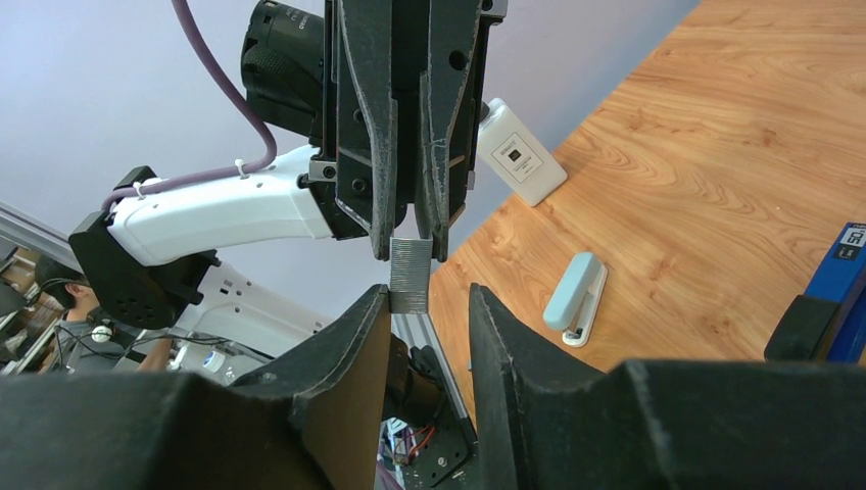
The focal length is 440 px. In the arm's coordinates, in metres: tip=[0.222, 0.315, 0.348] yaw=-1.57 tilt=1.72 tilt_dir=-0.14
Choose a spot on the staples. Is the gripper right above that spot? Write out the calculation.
Staples: pixel (410, 281)
Going straight down, the gripper lands: below the image
Error right in the image: about 0.009 m
Error up in the image: about -0.007 m, after correcting for the viewing angle (in raw pixels, the point is above the landing spot)
Image right, in the arm's axes = (cos(yaw), sin(yaw)) = (cos(-1.57), sin(-1.57)) = (0.001, -1.000)
Image up, in the arm's axes = (-sin(yaw), cos(yaw)) = (1.000, 0.001)
Move = error right * image right + error up * image up = 0.009 * (0.001, -1.000) + (-0.007) * (1.000, 0.001) = (-0.007, -0.009) m
Target = tip + move = (0.222, 0.315) + (-0.007, -0.009) = (0.215, 0.306) m
Distance to move = sqrt((-0.007)^2 + (-0.009)^2) = 0.011 m
Lined up (within 0.02 m)? 0.011 < 0.02, so yes
